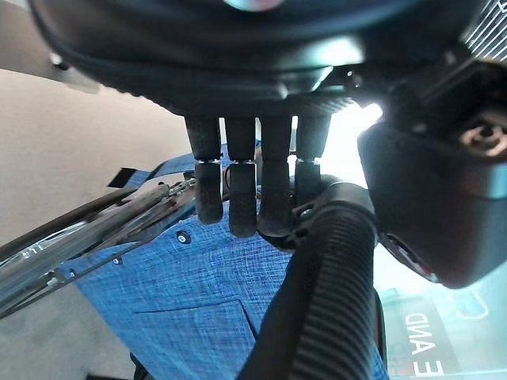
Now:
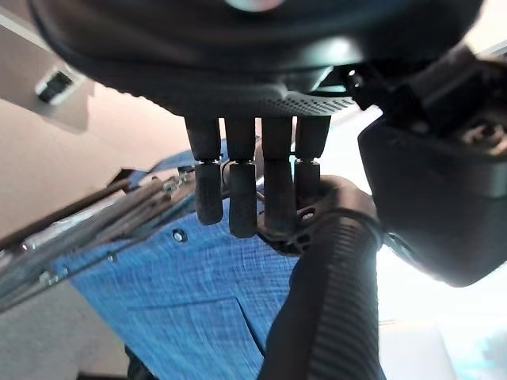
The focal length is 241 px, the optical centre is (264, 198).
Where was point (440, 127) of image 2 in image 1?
on the gripper
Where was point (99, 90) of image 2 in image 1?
hidden
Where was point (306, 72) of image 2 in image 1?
on the gripper
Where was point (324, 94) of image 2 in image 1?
on the gripper
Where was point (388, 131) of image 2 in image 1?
on the gripper
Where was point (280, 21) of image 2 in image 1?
on the gripper
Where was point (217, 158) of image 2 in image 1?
on the gripper
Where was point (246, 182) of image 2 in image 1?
moved
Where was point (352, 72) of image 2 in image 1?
on the gripper
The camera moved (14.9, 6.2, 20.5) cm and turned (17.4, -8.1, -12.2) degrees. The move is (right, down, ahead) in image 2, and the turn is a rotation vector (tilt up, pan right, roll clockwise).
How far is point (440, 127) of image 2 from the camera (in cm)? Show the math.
Same point in image 1: it moves with the camera, so can't triangulate
Depth ≈ 5.4 cm
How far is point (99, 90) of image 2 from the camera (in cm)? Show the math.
Same point in image 1: hidden, so can't triangulate
Depth ≈ 79.2 cm
